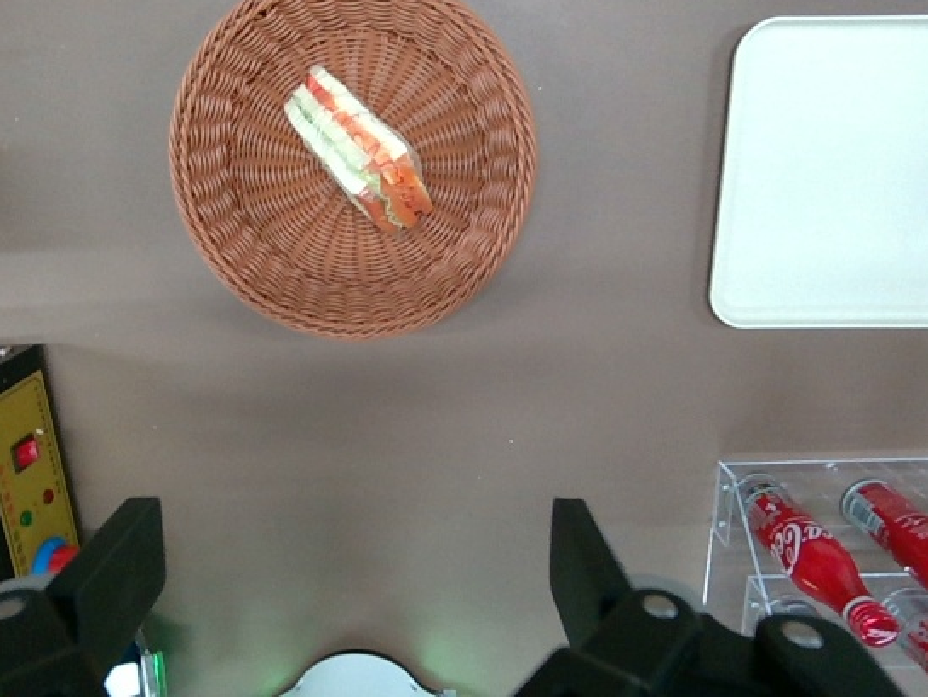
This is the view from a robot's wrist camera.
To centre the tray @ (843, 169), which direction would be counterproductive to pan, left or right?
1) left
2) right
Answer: 1
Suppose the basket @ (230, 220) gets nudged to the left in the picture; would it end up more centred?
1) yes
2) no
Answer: 2
